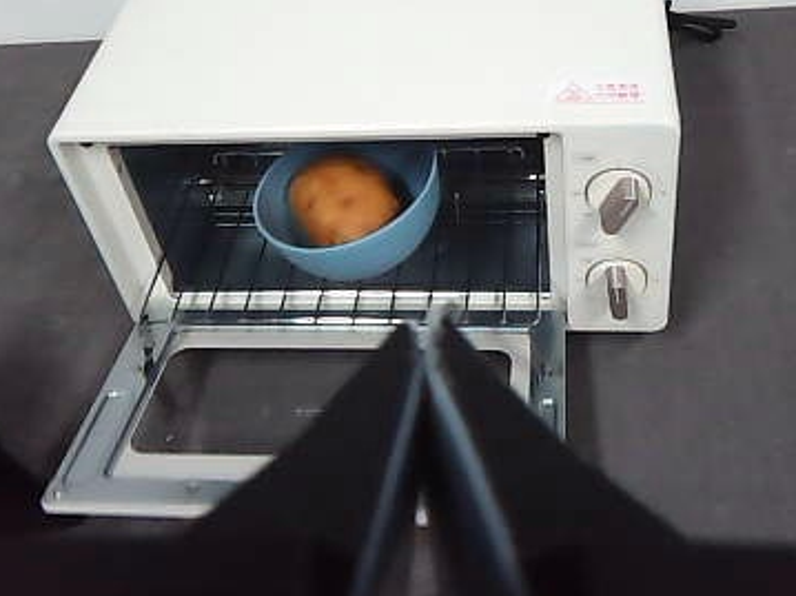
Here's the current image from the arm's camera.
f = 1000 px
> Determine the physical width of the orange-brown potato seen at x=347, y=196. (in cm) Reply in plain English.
The real-world width of the orange-brown potato seen at x=347, y=196 is close to 6.3 cm.
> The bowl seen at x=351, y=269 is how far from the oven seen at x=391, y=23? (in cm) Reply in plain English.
The distance from the oven seen at x=391, y=23 to the bowl seen at x=351, y=269 is 15.6 cm.
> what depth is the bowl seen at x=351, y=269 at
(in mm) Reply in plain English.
From the viewpoint of this photo, the bowl seen at x=351, y=269 is 624 mm away.
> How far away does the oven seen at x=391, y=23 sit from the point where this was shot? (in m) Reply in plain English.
The range from the camera to the oven seen at x=391, y=23 is 0.622 m.
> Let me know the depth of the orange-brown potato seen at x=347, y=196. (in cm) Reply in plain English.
The distance from the camera to the orange-brown potato seen at x=347, y=196 is 60.2 cm.
